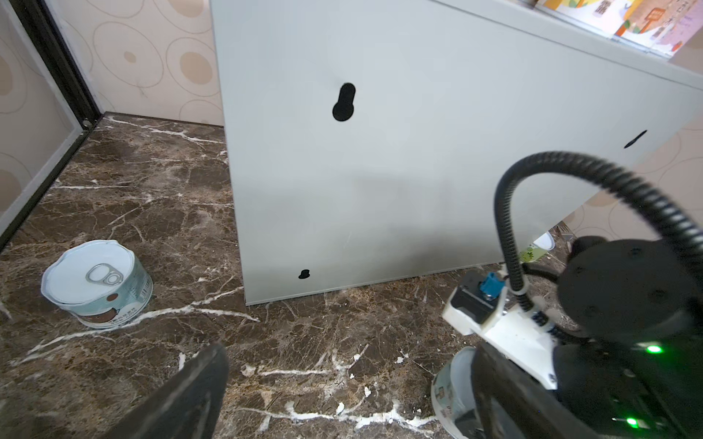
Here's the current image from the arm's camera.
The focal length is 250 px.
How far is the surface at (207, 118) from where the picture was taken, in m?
0.573 m
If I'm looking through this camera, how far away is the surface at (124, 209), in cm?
38.1 cm
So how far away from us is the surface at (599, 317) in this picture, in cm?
13.2 cm
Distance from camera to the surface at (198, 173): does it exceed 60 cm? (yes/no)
no
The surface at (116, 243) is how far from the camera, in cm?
28.6 cm
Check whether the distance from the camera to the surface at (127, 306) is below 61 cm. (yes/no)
yes
